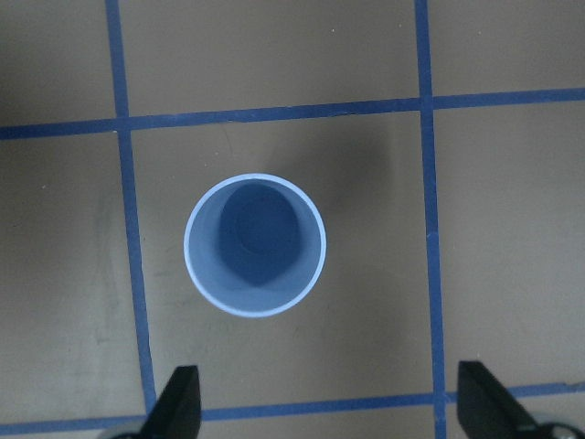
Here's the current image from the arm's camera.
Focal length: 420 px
Are the camera and pixel [193, 76] separated by more than 20 centimetres? Write 1 for yes and 0 for no.
1
how far apart pixel [100, 233] and pixel [518, 347]
Report lengths in centimetres.
approx. 34.9 centimetres
From the camera's point of view, is pixel [197, 269] more than 57 centimetres away? Write 1 for yes and 0 for no.
0
